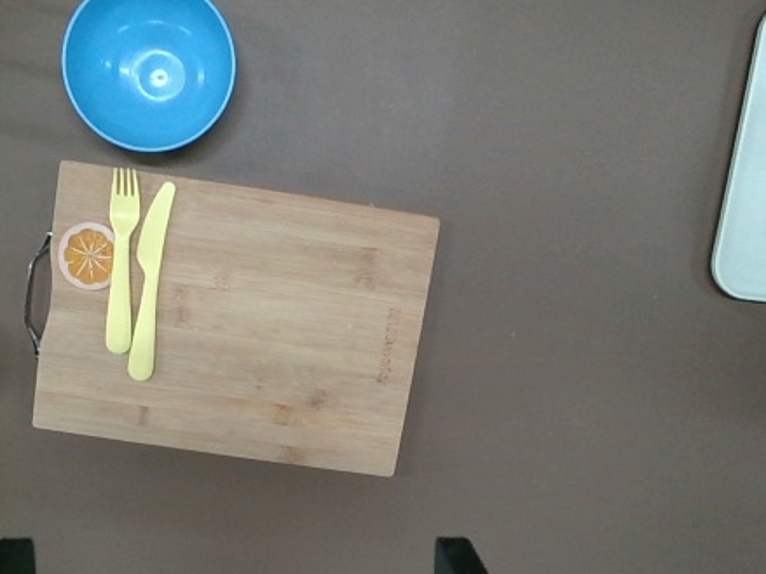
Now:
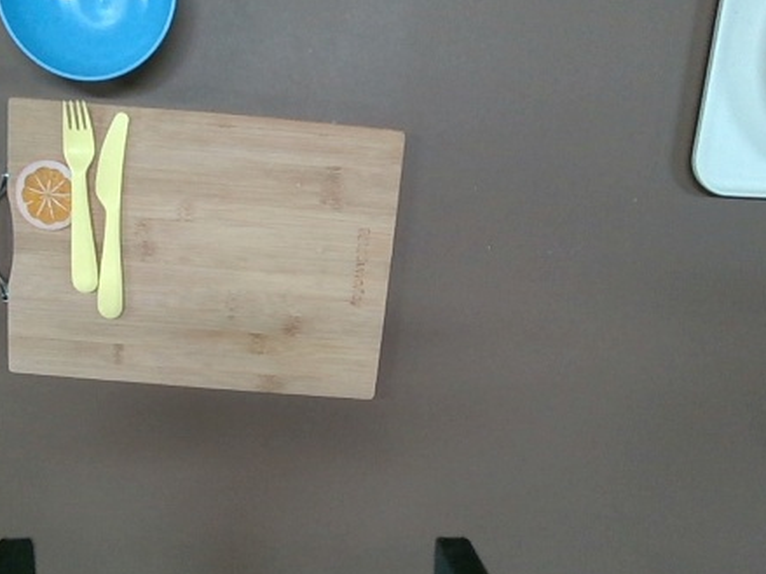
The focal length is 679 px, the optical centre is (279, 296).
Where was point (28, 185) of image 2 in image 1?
[71, 245]
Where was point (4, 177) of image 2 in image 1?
[48, 235]
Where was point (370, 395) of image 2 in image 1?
[390, 472]
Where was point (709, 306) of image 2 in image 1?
[724, 405]
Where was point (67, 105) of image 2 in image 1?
[117, 171]
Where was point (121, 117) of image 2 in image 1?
[168, 186]
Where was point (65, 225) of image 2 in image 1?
[103, 287]
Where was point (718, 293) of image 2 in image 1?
[733, 393]
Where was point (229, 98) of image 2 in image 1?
[273, 175]
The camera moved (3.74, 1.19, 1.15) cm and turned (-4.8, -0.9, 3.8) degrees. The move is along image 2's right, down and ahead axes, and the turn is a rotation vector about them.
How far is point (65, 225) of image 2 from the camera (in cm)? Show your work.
In image 1: (103, 287)
Lens distortion: small
With the camera's turn undone = (103, 287) rotated by (4.8, 0.9, -3.8) degrees = (112, 241)
Shift in x = 112 - 65 = 47 px
Pixels from centre = 112 - 279 = -167 px
Depth = (focal length × move right - pixels from centre × move ahead) / shift = (679 × 3.74 - (-167) × 1.15) / 47 = (2539.46 - (-192.05)) / 47 = 2731.51 / 47 = 58.1 cm
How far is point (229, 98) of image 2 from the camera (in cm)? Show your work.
In image 1: (273, 175)
Lens distortion: small
With the camera's turn undone = (273, 175) rotated by (4.8, 0.9, -3.8) degrees = (274, 116)
Shift in x = 274 - 229 = 45 px
Pixels from centre = 274 - 279 = -5 px
Depth = (focal length × move right - pixels from centre × move ahead) / shift = (679 × 3.74 - (-5) × 1.15) / 45 = (2539.46 - (-5.75)) / 45 = 2545.21 / 45 = 56.6 cm
